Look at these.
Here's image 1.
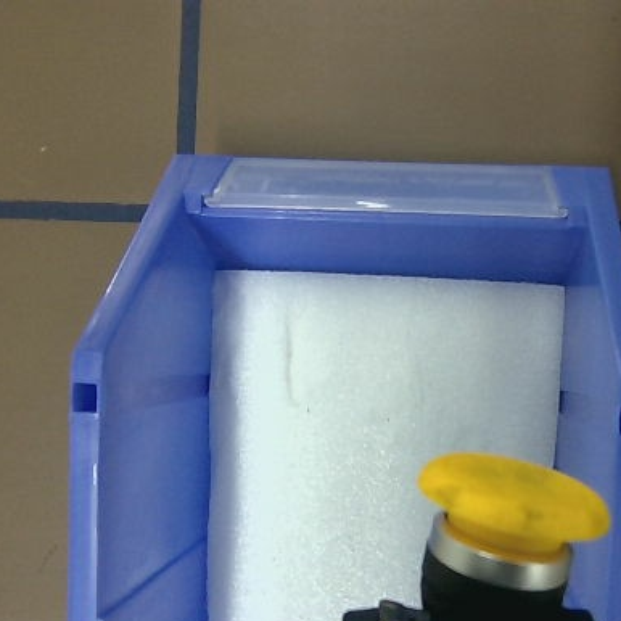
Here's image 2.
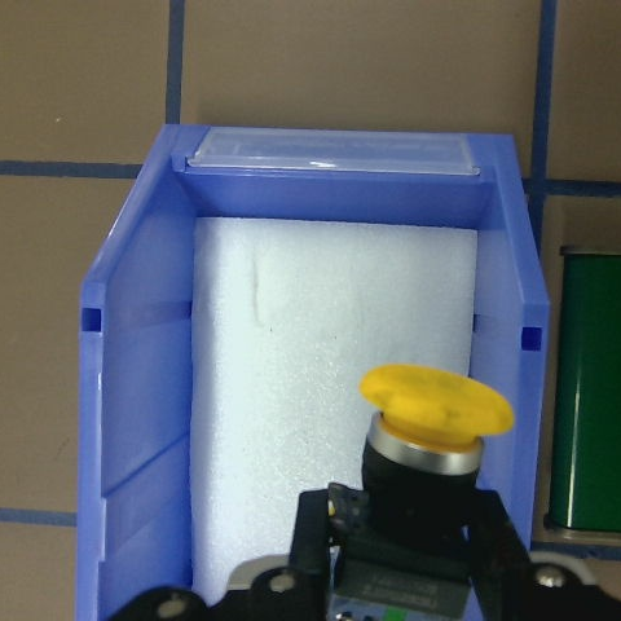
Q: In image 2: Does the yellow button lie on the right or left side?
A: Right.
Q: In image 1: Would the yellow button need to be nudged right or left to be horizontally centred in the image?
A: Left.
